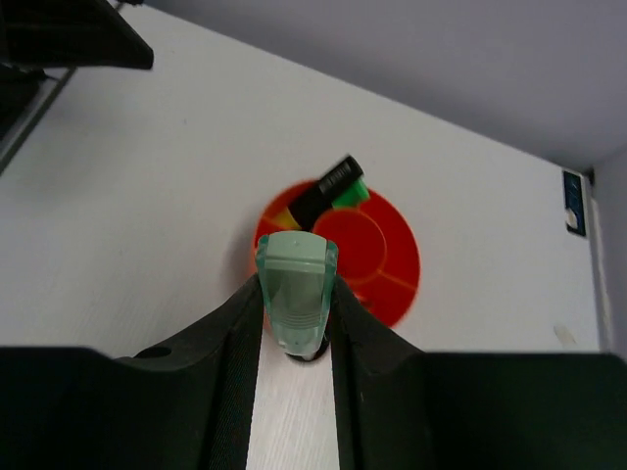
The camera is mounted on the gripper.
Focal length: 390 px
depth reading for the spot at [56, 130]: 40 centimeters.
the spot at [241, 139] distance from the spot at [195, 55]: 14 centimeters.
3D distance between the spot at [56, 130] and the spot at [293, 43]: 33 centimeters.
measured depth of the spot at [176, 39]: 49 centimeters.
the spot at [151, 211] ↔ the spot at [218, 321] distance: 34 centimeters.
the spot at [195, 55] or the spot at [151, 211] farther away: The spot at [195, 55].
